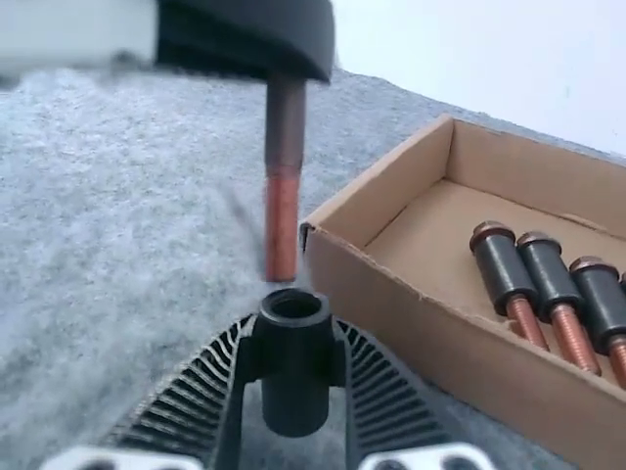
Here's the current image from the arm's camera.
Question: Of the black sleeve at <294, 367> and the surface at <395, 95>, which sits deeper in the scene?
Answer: surface at <395, 95>

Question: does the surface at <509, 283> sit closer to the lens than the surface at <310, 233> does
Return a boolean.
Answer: False

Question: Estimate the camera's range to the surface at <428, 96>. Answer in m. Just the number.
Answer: 0.425

